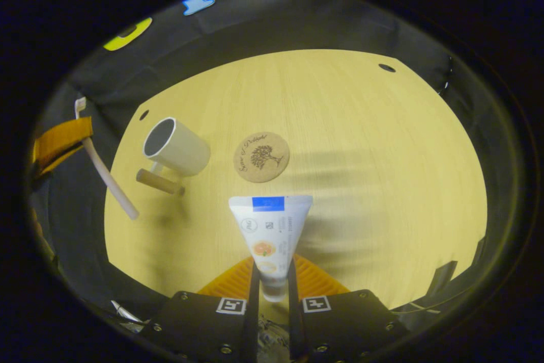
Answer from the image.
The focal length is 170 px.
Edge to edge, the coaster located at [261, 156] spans 8.5 cm.
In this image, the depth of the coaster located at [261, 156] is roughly 23.9 cm.
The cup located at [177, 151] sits 18.5 cm from the camera.
